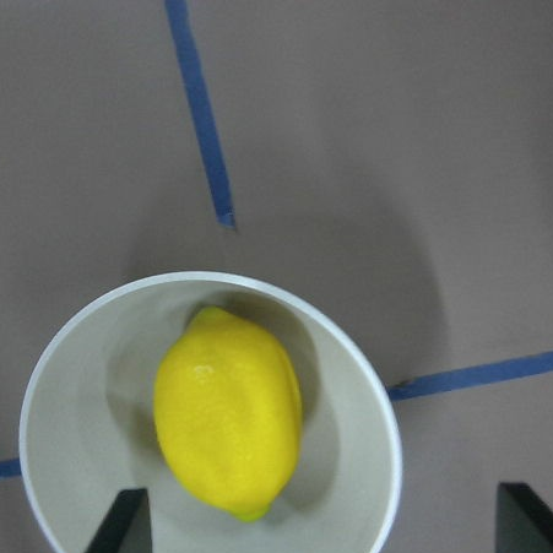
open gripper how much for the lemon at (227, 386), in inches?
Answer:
2.7
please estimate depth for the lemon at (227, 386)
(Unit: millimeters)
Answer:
235
